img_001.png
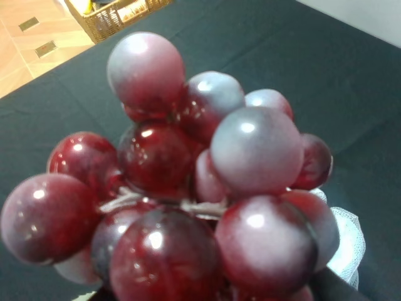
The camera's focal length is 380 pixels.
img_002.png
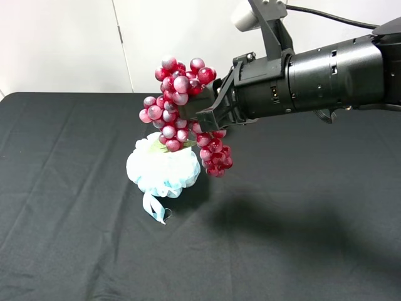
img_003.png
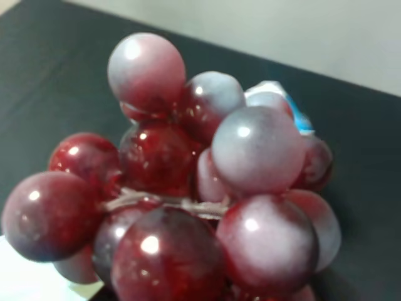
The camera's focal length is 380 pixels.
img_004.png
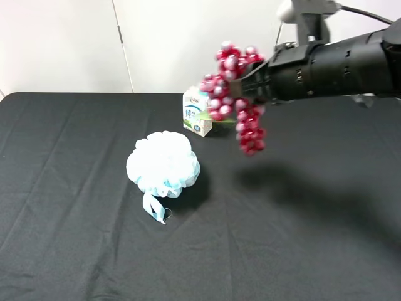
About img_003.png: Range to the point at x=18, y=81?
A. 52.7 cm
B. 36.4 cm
A
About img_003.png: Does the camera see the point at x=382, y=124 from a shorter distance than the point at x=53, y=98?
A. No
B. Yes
B
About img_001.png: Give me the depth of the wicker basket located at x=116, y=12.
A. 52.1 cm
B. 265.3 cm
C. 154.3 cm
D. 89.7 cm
D
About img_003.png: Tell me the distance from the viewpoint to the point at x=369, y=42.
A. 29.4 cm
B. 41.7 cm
B
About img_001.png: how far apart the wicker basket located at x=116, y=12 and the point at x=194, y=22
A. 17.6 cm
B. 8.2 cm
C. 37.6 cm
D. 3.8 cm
C
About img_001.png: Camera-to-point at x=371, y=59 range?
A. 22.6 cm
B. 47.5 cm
B
